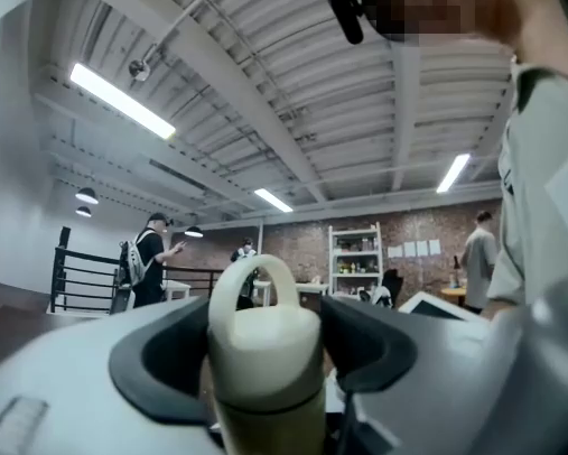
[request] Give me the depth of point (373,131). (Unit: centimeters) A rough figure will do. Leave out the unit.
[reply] 204
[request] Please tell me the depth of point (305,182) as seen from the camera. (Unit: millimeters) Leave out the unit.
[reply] 2873
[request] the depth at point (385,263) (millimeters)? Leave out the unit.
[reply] 3357
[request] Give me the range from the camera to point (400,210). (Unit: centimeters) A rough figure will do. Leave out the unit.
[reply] 339
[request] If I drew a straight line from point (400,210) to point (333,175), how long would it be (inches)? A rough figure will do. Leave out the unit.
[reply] 68
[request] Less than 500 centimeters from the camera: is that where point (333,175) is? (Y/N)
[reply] Y.
